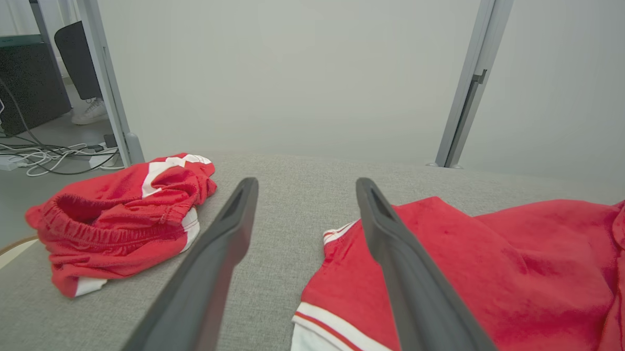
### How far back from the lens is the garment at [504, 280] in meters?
approx. 0.189 m

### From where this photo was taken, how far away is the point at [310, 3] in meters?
approx. 0.575 m

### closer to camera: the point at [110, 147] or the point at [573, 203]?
the point at [573, 203]

